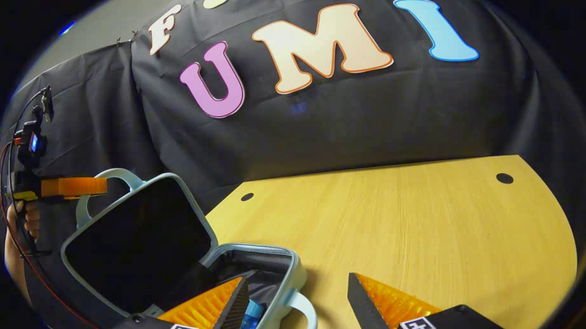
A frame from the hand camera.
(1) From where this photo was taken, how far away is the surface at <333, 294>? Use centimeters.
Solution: 27.8 cm
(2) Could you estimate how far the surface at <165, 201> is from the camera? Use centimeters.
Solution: 33.6 cm
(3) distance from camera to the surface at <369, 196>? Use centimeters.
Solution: 51.8 cm
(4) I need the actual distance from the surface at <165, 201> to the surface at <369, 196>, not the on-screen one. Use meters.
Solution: 0.491 m
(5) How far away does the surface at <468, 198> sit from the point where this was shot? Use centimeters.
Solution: 35.9 cm
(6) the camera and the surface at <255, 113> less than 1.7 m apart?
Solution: Yes
